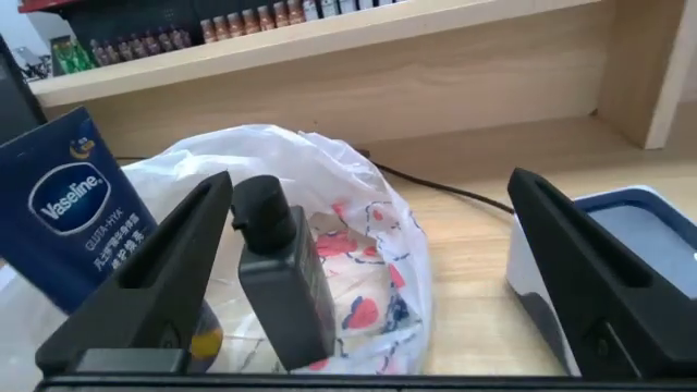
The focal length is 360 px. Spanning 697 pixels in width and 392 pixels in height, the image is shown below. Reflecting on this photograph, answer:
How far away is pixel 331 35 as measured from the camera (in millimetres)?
334

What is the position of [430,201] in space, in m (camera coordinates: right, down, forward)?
(0.085, 0.008, 0.369)

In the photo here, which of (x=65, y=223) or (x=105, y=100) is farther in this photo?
(x=105, y=100)

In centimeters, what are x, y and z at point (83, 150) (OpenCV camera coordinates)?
(-13.5, -2.2, 18.0)

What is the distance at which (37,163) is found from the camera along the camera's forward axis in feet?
0.505

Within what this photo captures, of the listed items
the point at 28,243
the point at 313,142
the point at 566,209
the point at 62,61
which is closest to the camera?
the point at 566,209

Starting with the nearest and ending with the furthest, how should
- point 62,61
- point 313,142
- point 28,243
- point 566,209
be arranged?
point 566,209 → point 28,243 → point 313,142 → point 62,61

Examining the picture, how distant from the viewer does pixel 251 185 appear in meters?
0.193

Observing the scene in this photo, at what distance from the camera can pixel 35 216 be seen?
0.478ft

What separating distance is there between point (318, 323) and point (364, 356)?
3.2cm

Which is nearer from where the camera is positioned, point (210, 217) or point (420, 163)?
point (210, 217)

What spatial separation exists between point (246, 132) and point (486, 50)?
295mm

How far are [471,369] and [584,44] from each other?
383 millimetres

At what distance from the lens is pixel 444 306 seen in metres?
0.260

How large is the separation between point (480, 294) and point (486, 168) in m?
0.181

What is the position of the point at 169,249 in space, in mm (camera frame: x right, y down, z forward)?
(-43, 13, 86)

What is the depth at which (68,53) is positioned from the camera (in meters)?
1.664

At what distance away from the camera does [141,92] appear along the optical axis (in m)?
0.482

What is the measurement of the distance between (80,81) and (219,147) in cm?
26.8

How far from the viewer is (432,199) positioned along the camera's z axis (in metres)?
0.371

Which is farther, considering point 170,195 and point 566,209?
point 170,195

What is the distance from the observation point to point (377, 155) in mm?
479

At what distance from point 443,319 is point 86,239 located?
0.219 m
